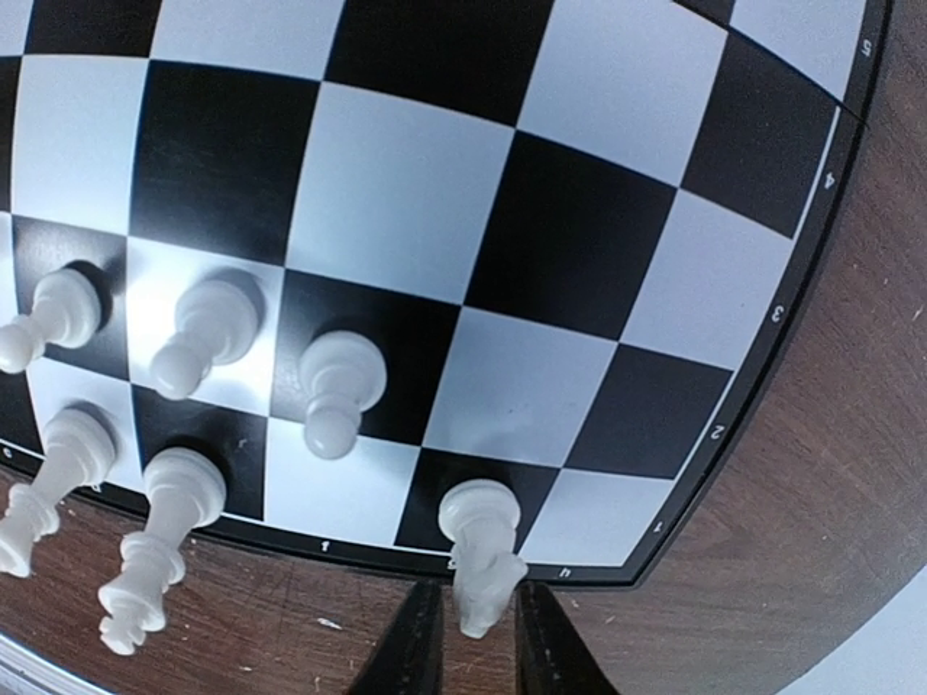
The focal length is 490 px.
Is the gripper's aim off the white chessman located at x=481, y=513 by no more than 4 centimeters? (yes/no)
yes
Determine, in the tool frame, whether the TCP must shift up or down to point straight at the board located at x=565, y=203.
up
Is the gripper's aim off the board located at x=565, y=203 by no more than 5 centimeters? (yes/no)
no
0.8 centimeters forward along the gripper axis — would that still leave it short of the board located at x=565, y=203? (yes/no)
yes
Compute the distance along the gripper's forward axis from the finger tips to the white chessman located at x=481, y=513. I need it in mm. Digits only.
14
